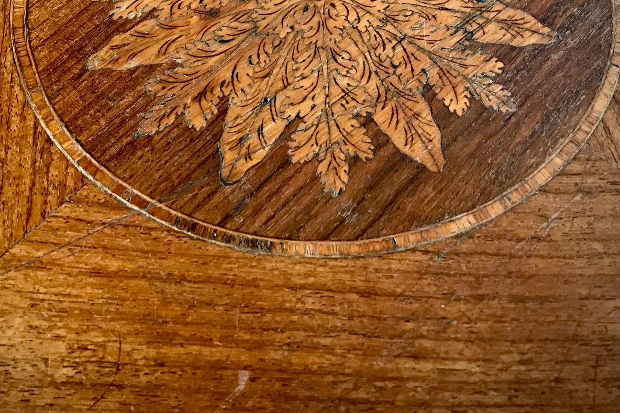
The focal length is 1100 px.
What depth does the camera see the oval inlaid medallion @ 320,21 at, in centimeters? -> Somewhere near 49.2 centimeters.
